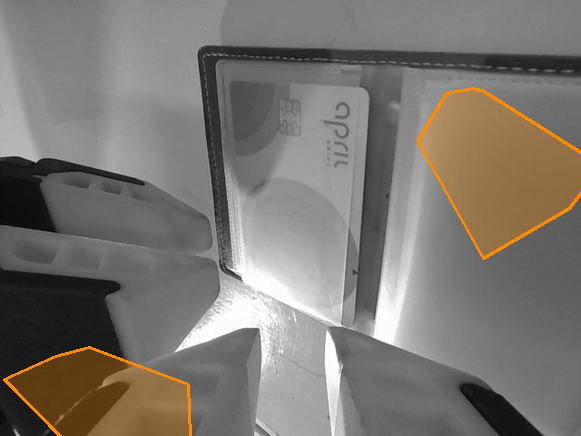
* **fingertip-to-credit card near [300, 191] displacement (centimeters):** 0.2 right, then 2.5 up, then 4.5 forward
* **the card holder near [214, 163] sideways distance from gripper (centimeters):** 3.4 left
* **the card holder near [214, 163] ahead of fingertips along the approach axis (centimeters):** 7.7
